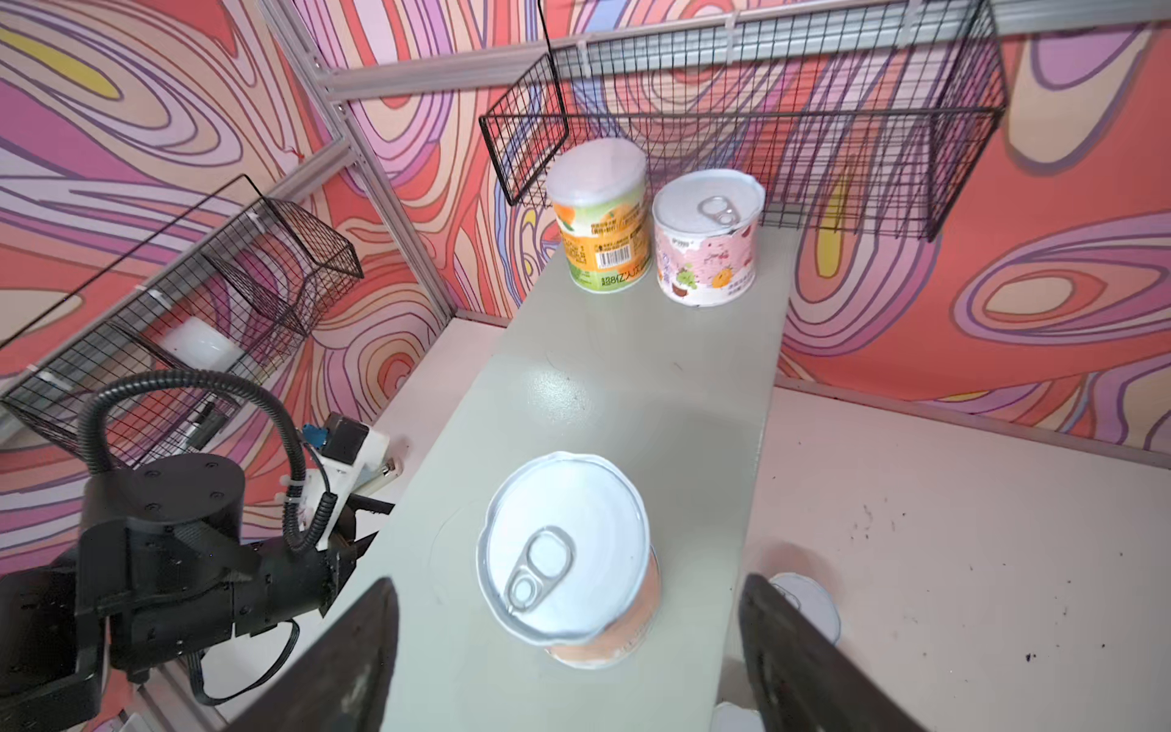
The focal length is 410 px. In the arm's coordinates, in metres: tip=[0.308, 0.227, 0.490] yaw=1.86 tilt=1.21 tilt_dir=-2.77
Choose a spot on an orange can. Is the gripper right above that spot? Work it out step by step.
Orange can: at (571, 556)
Spot straight below the gripper: (624, 679)
Offset right in the picture: about -0.011 m
Offset up in the picture: about 0.033 m
Picture right, in the arm's axes = (cos(yaw), sin(yaw)) = (cos(1.86), sin(1.86)) = (-0.285, 0.958)
Picture up, in the arm's axes = (-sin(yaw), cos(yaw)) = (-0.958, -0.285)
Move = offset right * picture right + offset up * picture up = -0.011 * (-0.285, 0.958) + 0.033 * (-0.958, -0.285) = (-0.028, -0.020) m
Target = tip + move = (0.308, 0.227) + (-0.028, -0.020) = (0.280, 0.207) m
Distance to move = sqrt((-0.028)^2 + (-0.020)^2) = 0.034 m
Lined up (within 0.02 m)? 0.034 >= 0.02, so no
